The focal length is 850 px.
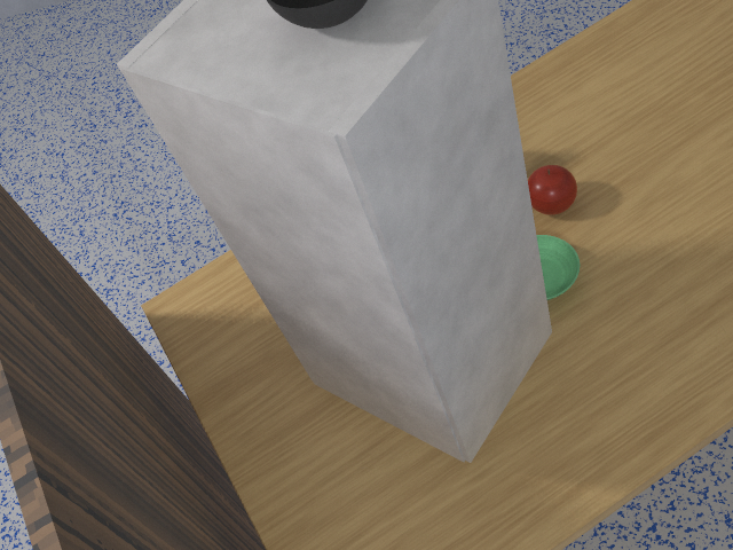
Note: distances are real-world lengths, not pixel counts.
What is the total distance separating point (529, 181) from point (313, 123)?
2.393 ft

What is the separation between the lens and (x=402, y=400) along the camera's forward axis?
1125 mm

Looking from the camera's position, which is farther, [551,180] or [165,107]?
[551,180]

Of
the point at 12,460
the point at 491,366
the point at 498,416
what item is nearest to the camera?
the point at 12,460

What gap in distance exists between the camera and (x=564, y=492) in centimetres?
111.7

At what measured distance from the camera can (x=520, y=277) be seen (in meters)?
1.094

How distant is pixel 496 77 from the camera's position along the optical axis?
2.828ft

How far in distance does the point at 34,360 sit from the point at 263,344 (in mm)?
561

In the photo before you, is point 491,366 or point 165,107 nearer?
point 165,107

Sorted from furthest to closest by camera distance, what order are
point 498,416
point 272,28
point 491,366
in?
point 498,416
point 491,366
point 272,28

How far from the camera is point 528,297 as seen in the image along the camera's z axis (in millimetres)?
1140

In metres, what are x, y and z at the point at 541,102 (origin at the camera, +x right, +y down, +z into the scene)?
(0.322, -0.318, 1.562)

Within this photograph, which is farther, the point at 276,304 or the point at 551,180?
the point at 551,180

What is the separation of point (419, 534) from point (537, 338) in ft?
1.061

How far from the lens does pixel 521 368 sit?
1.212m

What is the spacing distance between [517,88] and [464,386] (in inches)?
29.33

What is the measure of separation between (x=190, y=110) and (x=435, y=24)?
0.815ft

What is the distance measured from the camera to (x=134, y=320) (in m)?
2.454

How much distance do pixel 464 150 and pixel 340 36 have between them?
17.6 centimetres

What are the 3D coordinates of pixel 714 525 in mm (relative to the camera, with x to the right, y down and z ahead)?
(701, 505, 1707)

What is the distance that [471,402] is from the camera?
3.616 ft

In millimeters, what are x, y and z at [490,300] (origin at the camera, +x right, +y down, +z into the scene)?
(153, 32, 1042)

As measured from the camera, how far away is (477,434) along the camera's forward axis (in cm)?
115.8
